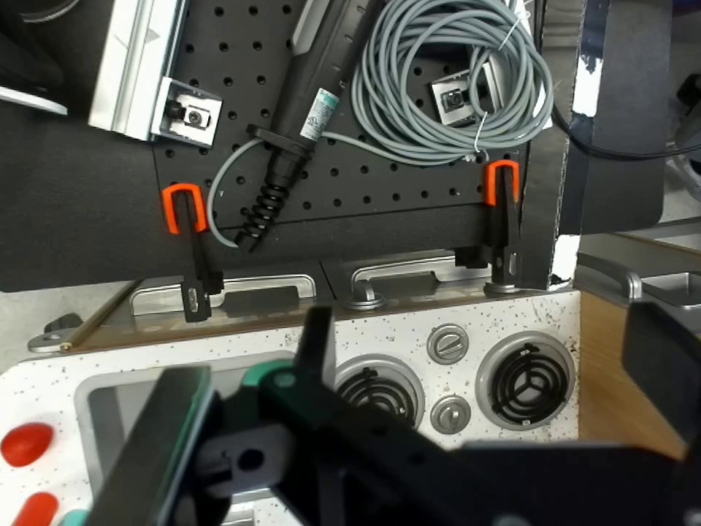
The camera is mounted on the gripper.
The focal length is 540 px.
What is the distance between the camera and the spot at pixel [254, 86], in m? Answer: ~0.553 metres
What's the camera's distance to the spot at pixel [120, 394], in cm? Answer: ~67.0 centimetres
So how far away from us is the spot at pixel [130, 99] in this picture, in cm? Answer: ~51.4 centimetres
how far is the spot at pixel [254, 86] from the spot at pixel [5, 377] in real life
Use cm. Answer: ~40.7 centimetres
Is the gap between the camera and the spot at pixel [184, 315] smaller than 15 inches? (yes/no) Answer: no
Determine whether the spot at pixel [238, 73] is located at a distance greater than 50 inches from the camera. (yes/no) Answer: no
